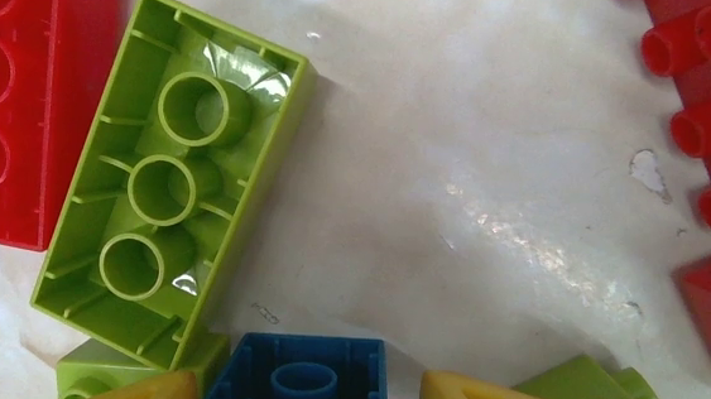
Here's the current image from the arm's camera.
Input: Would the upturned lime brick at <171, 178> appear on the right or left if this photo were shown unmirrored?
Output: Left.
Input: Is it true that the upturned lime brick at <171, 178> is anywhere but the left half of the image?
Output: No.
